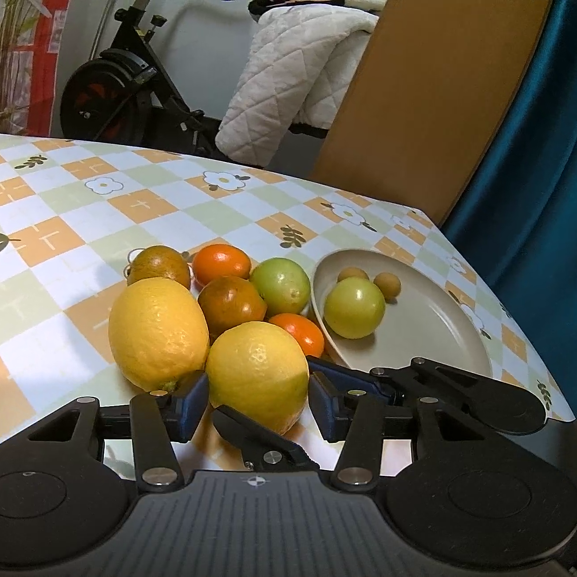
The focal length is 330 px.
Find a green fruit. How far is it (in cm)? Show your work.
Location: (354, 307)
Edges: (336, 333), (373, 283)
Size in the image = √((373 - 336)² + (333 - 283)²) = 62 px
Real size ≈ 4.6 cm
Depth = focal length · real size / size in the image = 330 · 4.6 / 62 = 24.5 cm
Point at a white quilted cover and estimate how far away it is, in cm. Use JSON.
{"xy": [305, 51], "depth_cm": 60.3}
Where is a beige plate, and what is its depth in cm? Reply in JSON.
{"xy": [426, 325], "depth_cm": 30.1}
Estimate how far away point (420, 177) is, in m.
0.599
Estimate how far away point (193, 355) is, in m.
0.155
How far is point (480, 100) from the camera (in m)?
0.451
